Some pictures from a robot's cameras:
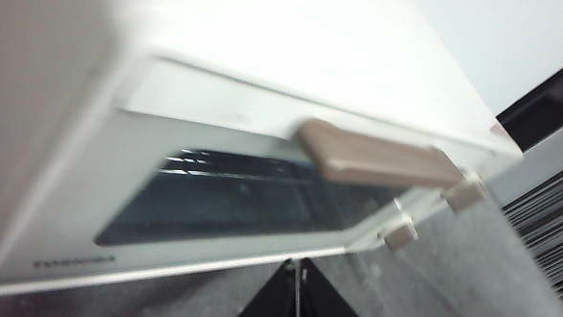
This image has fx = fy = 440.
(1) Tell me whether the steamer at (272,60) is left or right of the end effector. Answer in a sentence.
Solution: For alignment with the steamer at (272,60), the direction of travel is left.
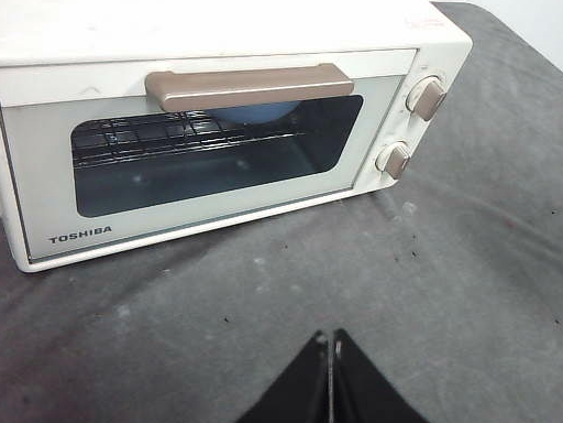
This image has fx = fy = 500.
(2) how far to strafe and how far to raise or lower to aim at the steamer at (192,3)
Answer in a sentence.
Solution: The alignment correction needed for the steamer at (192,3) in the gripper frame is 90 mm left and 91 mm up.
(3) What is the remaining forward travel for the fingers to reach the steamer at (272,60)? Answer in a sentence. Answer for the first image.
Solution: Depth-wise, along the approach, the steamer at (272,60) lies in front of the fingers by 54 mm.
